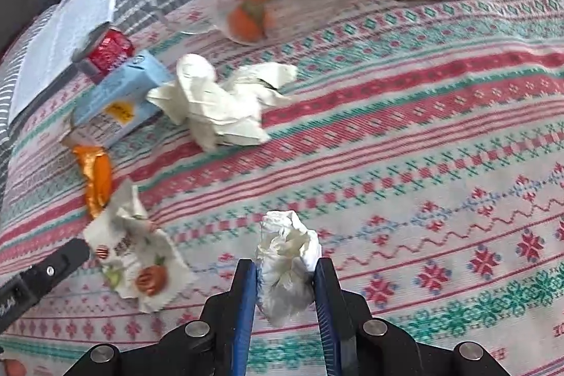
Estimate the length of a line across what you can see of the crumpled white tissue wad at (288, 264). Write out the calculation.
Real size ≈ 4.4 cm
Opposite edges: (288, 210), (288, 319)
Apparent size = 319 − 210 = 109 px
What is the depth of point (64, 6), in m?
0.411
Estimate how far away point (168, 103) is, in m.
0.223
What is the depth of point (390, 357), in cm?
6.4
